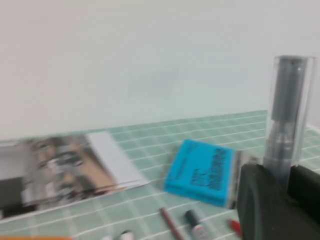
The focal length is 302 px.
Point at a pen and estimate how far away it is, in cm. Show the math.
Pixel: (288, 107)
Opposite edges: (279, 180), (296, 55)
Size in pixels = sqrt((296 - 279)^2 + (180 - 55)^2) = 126 px
Actual size ≈ 4.2 cm
Distance = focal length * actual size / size in pixels = 302 * 4.2 / 126 = 10.1 cm
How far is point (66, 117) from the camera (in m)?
0.664
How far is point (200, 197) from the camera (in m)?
0.500
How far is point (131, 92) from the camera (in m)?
0.712
